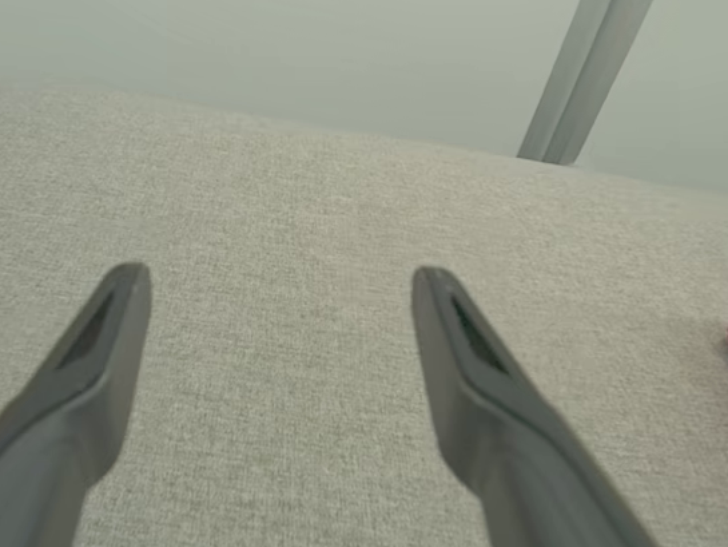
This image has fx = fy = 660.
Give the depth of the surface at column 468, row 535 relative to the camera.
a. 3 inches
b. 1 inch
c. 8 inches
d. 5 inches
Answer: c. 8 inches
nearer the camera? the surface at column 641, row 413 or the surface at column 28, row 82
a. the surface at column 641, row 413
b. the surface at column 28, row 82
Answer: a. the surface at column 641, row 413
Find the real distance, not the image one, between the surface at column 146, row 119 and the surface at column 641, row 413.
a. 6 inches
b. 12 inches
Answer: b. 12 inches
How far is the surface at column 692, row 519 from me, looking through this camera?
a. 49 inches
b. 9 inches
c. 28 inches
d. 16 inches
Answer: b. 9 inches
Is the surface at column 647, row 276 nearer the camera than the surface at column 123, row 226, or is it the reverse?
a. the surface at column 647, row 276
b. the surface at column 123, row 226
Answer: b. the surface at column 123, row 226
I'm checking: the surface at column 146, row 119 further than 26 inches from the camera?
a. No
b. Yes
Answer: a. No
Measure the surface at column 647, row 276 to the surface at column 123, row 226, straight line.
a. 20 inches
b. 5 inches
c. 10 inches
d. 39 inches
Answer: c. 10 inches
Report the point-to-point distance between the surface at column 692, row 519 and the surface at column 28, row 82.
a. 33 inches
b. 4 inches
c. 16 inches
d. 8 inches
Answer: c. 16 inches
